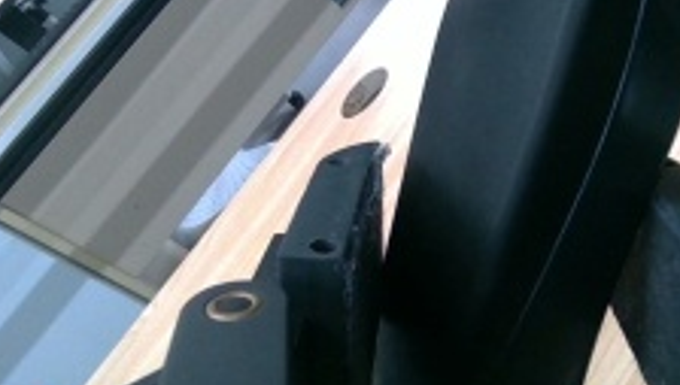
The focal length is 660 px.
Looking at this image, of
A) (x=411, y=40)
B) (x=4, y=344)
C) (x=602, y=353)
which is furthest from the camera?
(x=4, y=344)

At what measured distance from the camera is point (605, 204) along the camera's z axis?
7.5cm

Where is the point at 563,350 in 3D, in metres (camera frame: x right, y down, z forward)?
(0.028, 0.020, 0.080)

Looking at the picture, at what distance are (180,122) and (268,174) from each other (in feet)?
3.281

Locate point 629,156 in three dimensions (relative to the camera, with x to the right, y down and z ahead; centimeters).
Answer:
(3.4, -0.4, 7.4)

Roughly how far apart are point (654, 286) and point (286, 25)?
151.1 cm

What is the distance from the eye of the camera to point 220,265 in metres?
0.524

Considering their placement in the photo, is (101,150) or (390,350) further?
(101,150)

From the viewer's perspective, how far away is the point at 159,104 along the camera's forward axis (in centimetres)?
147.3

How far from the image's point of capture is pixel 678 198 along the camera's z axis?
0.079 meters

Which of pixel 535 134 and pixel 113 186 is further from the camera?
pixel 113 186

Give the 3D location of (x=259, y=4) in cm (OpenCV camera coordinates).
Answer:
(-17.5, -42.2, 149.0)

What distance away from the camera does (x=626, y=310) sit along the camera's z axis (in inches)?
3.50

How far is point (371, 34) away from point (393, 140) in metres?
0.173

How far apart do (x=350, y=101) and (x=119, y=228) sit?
1.115 m

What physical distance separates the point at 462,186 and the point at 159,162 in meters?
1.486

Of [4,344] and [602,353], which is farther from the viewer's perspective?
[4,344]

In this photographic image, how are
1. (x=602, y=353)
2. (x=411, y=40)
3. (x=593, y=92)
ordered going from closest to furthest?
(x=593, y=92), (x=602, y=353), (x=411, y=40)

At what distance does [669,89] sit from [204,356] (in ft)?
0.193

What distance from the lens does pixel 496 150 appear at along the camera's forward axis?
0.078 m

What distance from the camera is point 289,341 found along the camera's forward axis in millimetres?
68

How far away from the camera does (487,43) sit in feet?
0.268

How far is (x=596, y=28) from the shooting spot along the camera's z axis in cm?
7.0
